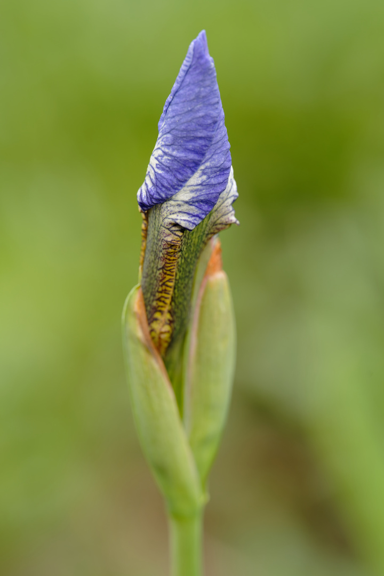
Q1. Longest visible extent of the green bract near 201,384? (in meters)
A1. It measures roughly 0.050 meters.

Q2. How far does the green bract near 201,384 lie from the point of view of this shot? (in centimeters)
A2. About 13.5 centimeters from the camera.

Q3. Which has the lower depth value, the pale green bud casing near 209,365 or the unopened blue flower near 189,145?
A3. Pretty sure it's the unopened blue flower.

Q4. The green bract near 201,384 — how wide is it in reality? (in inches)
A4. My estimate is 0.7 inches.

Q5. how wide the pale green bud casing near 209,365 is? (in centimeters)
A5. 0.9 centimeters, roughly.

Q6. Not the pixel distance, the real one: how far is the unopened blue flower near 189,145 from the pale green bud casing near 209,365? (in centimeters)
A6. Best guess: 4.3 centimeters.

